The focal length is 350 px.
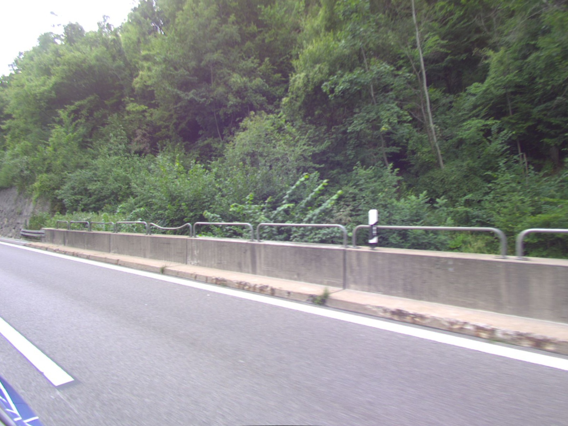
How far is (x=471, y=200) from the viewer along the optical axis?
60.0 ft

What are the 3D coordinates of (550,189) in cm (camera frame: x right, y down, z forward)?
(1210, -105, 1611)

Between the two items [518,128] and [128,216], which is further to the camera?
[518,128]

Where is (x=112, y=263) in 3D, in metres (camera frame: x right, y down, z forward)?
(-5.34, 1.52, 10.98)

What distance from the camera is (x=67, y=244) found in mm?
15849

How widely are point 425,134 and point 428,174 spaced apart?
123 inches

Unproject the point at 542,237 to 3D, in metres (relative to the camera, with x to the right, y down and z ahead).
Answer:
(9.14, 0.84, 12.54)

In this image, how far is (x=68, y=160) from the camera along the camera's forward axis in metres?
24.4

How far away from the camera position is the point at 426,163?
68.7 ft

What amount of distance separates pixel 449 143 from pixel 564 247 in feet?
35.2

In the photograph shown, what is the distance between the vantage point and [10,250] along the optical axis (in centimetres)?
1612

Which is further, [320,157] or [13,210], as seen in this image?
[13,210]

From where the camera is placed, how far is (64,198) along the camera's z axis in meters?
21.6

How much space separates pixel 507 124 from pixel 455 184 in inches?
217

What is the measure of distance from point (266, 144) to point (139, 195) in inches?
316

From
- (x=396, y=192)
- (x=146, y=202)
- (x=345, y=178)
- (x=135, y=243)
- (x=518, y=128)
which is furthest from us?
(x=518, y=128)

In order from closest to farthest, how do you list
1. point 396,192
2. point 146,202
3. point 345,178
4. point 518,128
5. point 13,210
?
1. point 396,192
2. point 345,178
3. point 146,202
4. point 518,128
5. point 13,210

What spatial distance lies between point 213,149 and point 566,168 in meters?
20.2

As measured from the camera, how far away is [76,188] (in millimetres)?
21806

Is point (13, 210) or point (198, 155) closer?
point (198, 155)

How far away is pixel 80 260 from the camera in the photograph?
1200 cm

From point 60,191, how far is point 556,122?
29.4 metres

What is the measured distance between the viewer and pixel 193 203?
15.0 m
